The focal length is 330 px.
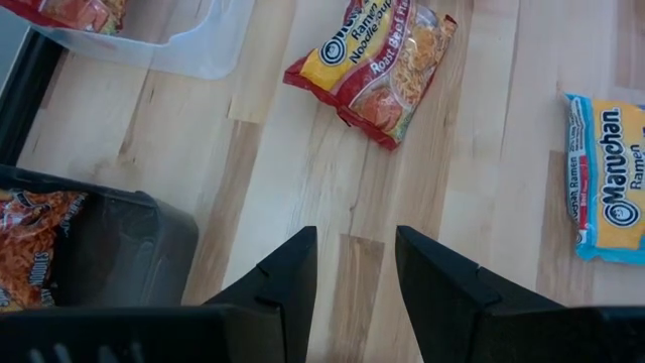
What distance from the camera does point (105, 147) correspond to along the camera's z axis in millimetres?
312

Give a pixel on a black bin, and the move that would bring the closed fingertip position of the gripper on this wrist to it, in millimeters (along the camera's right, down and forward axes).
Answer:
[91,251], offset (-220, 41, 181)

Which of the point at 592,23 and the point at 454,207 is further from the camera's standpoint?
the point at 592,23

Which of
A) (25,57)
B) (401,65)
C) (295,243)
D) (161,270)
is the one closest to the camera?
(295,243)

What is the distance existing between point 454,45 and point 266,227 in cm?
25.2

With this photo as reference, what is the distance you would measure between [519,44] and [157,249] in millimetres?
370

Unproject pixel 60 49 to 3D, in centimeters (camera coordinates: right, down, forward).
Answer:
(-27.3, -14.0, 33.4)

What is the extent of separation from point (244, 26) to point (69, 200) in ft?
0.745

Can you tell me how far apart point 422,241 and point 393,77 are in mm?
220

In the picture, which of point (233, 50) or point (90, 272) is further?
point (233, 50)

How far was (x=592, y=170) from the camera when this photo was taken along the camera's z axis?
266 millimetres

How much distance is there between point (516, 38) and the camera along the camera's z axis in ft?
1.048

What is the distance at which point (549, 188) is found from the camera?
288mm

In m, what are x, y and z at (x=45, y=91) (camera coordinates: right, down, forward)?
(-0.281, -0.094, 0.325)

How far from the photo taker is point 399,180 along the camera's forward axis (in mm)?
295

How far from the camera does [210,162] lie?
30.6 centimetres

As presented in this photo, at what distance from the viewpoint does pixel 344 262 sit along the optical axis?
28.3 cm

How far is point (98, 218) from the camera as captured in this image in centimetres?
29.6
